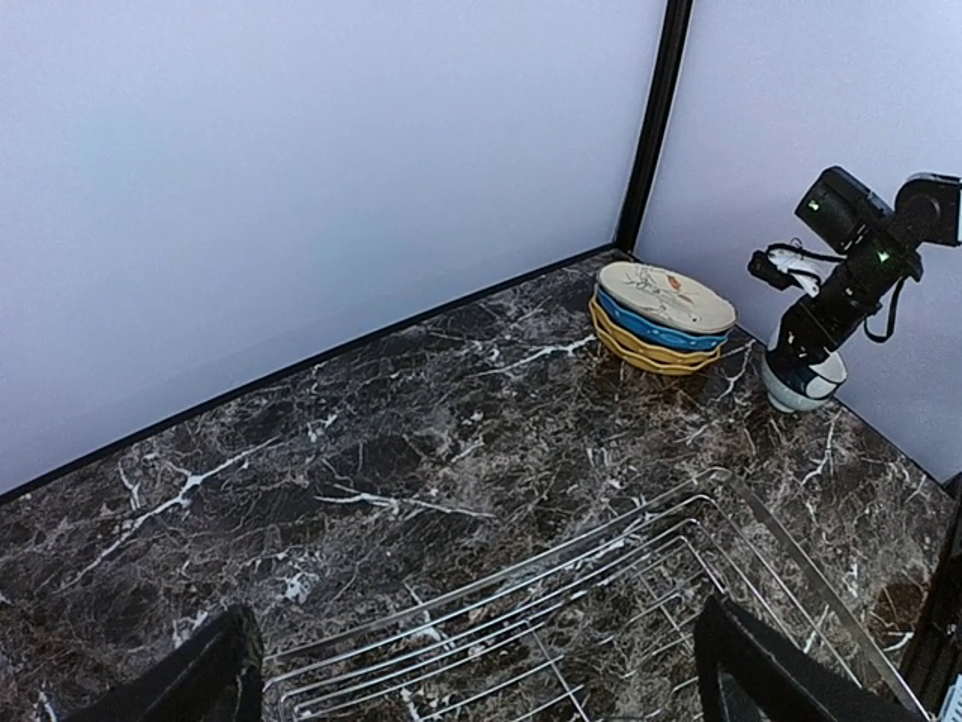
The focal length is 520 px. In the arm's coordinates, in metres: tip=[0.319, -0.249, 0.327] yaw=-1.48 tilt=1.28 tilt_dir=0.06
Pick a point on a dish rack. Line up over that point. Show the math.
Dish rack: at (576, 632)
Spot straight below the gripper: below the image
Gap right in the image: about 0.111 m
Gap up in the image: about 0.109 m
Image right, in the arm's axes = (cos(yaw), sin(yaw)) = (cos(-1.48), sin(-1.48)) = (0.091, -0.996)
Image up, in the arm's axes = (-sin(yaw), cos(yaw)) = (0.996, 0.091)
Move = gap right * image right + gap up * image up = 0.111 * (0.091, -0.996) + 0.109 * (0.996, 0.091) = (0.119, -0.101) m
Target = tip + move = (0.319, -0.249) + (0.119, -0.101) = (0.438, -0.350) m
Length of the move = sqrt(0.119^2 + (-0.101)^2) = 0.156 m
Lined up before the move (within 0.02 m)? 0.156 >= 0.02, so no
